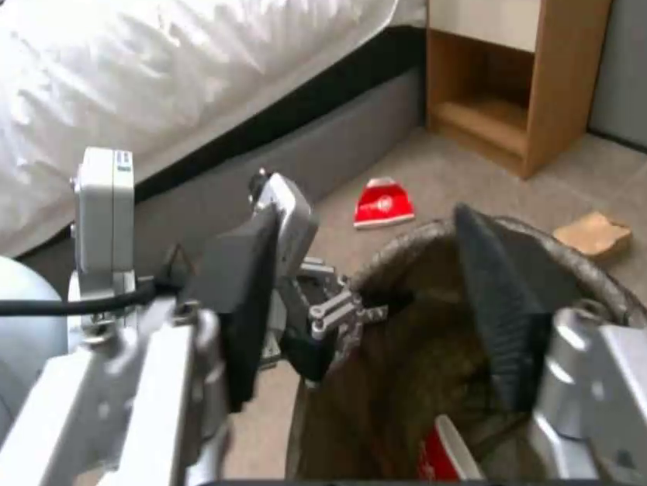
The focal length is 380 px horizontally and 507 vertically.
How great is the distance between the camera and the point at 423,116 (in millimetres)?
1354

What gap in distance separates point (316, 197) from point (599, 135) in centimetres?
88.9

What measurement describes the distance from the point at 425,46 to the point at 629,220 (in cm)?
70.4

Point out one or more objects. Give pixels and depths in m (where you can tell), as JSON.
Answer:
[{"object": "carton", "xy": [441, 453]}, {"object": "nightstand", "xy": [520, 54]}, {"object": "bed", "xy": [155, 69], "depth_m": 0.829}, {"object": "trash bin", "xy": [396, 387]}]

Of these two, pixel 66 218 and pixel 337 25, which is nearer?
pixel 66 218

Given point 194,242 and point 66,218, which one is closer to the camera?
point 66,218

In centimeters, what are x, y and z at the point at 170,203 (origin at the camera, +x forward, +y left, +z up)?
(96.6, 39.0, 7.7)

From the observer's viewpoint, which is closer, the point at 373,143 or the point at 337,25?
the point at 337,25

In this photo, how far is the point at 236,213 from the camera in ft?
3.489

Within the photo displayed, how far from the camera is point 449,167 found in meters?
1.192

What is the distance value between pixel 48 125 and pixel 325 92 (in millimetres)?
670

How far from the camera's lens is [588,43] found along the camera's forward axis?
100.7 cm

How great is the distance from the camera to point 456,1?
3.500 ft

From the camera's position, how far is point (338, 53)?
1.048 meters

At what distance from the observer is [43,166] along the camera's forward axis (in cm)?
77.4

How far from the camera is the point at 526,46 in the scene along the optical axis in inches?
36.68

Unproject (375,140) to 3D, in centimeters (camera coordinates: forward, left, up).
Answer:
(124.1, -16.8, 25.3)

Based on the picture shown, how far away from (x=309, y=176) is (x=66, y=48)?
2.044 feet
